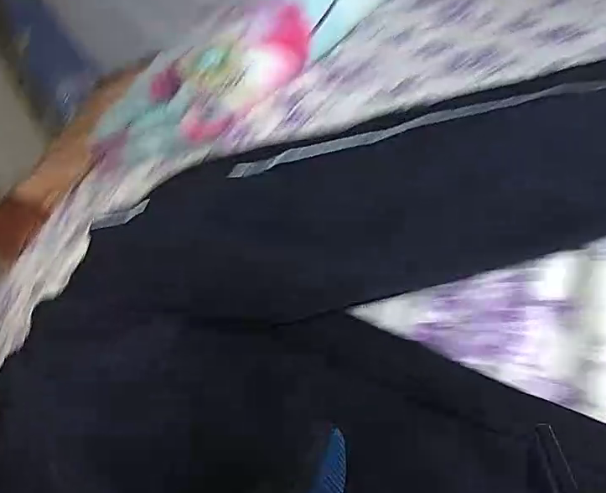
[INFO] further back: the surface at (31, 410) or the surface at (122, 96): the surface at (122, 96)
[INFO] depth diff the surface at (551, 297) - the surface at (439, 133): -6 inches
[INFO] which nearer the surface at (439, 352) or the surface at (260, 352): the surface at (439, 352)
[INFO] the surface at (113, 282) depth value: 16 inches
